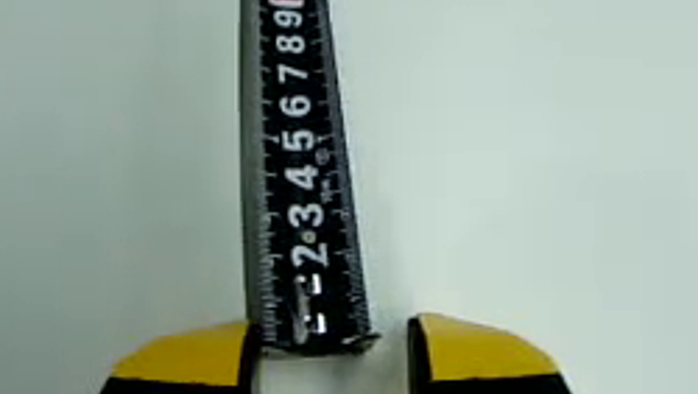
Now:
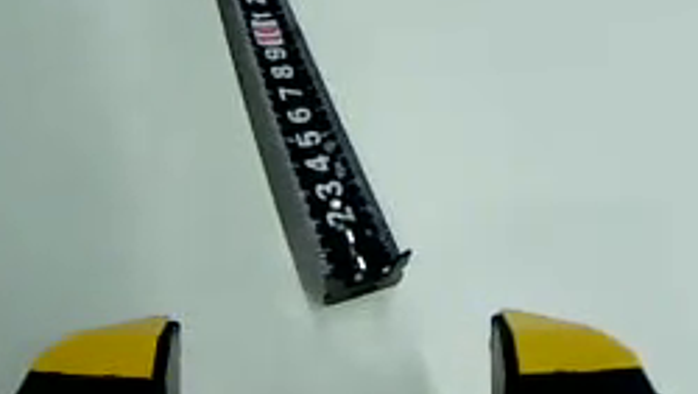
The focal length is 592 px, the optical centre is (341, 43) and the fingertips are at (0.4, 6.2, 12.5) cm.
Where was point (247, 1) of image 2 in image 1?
out of view
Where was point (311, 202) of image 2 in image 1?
[275, 187]
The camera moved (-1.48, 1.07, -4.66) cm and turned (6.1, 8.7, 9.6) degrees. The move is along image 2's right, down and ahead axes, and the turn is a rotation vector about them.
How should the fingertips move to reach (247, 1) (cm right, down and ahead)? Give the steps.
In image 1: out of view, so can't triangulate
Depth ~ 23.3 cm
Right of the camera = (x - centre x) * depth / focal length = (247 - 341) * 23.3 / 592 = -3.7 cm
Down from the camera = (y - centre y) * depth / focal length = (1 - 43) * 23.3 / 592 = -1.7 cm
From the fingertips = (right, down, depth) - fingertips = (-3.7, -1.7, 23.3) - (0.4, 6.2, 12.5) = (-4.1, -7.9, 10.8) cm
If I closed now, would that point be between the fingertips? no
